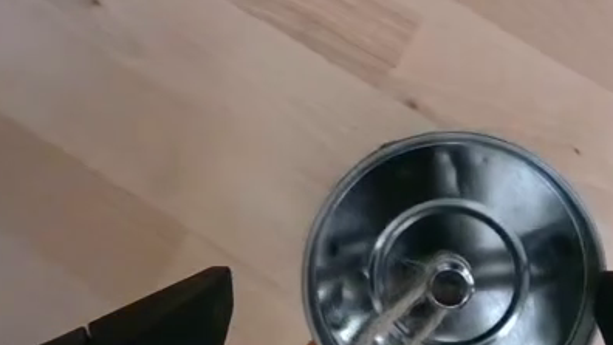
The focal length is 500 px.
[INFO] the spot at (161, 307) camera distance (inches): 3.3
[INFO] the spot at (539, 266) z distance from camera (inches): 4.5
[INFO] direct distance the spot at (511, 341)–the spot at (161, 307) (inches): 3.2
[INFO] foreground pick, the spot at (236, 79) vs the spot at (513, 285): spot at (513, 285)
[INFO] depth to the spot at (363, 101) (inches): 8.4
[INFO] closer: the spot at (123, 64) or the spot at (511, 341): spot at (511, 341)
